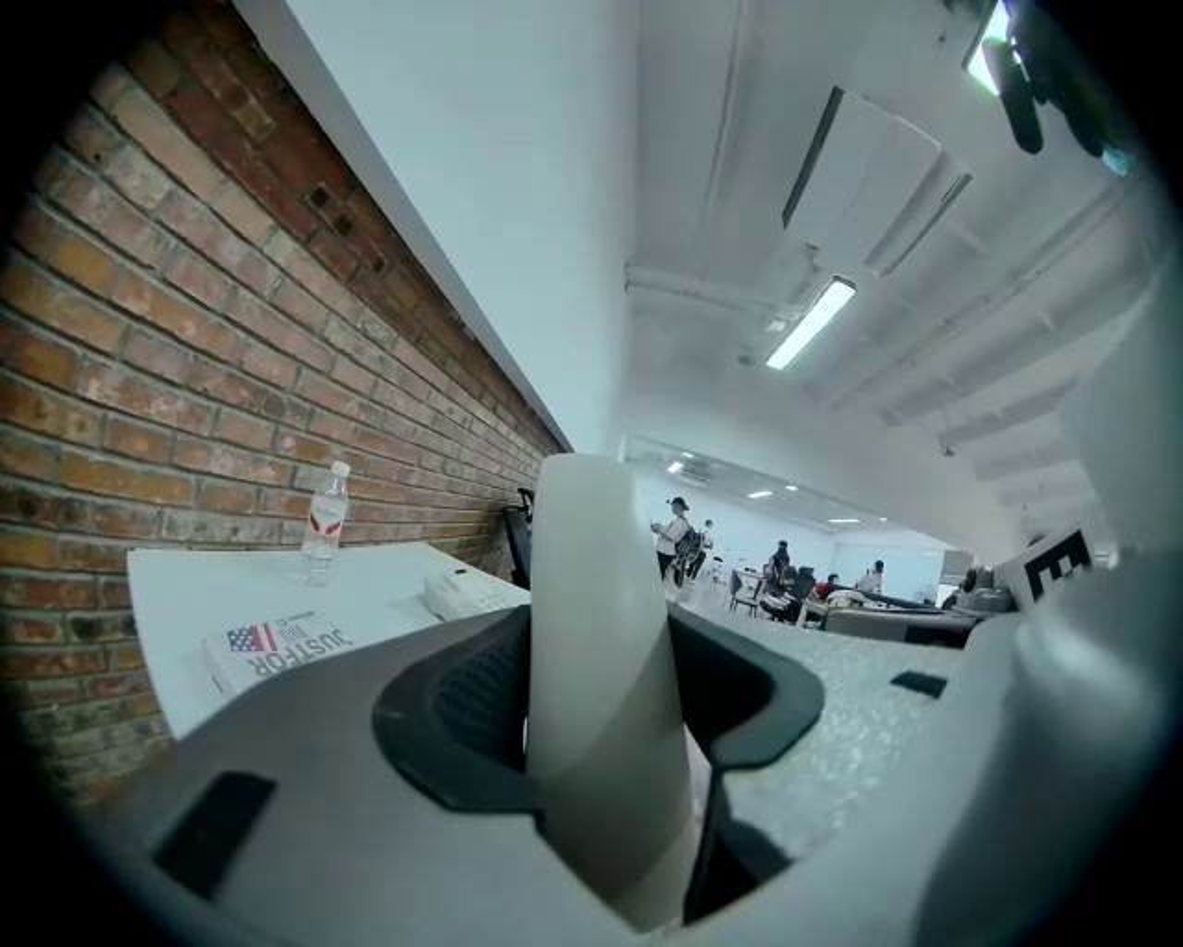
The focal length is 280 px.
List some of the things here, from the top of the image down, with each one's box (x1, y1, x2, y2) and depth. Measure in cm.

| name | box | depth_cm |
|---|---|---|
| ceiling light | [767, 277, 856, 370] | 180.5 |
| office chair | [503, 507, 531, 590] | 130.6 |
| office chair | [789, 566, 817, 601] | 337.3 |

